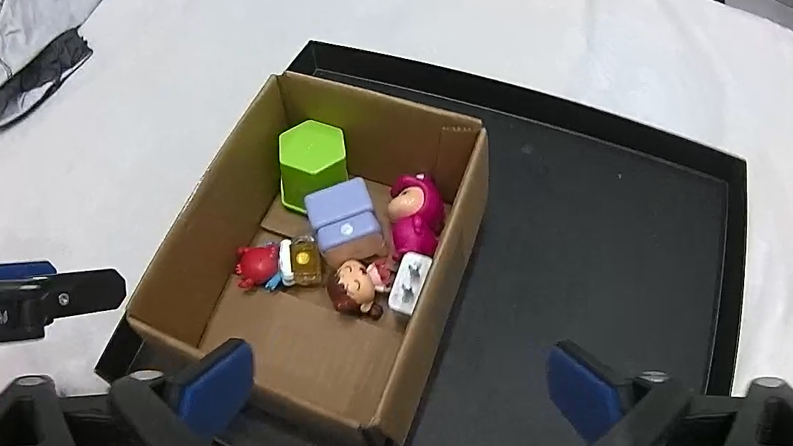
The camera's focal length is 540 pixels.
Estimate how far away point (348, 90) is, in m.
0.35
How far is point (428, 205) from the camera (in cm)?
37.0
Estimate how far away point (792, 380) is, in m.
0.32
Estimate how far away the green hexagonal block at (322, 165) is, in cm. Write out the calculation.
True span ≈ 4.7 cm
Opposite edges: (279, 168), (347, 164)
Apparent span = sqrt((347 - 279)^2 + (168 - 164)^2) = 68 px
Distance = focal length * true span / apparent span = 540 * 4.7 / 68 = 37.3 cm
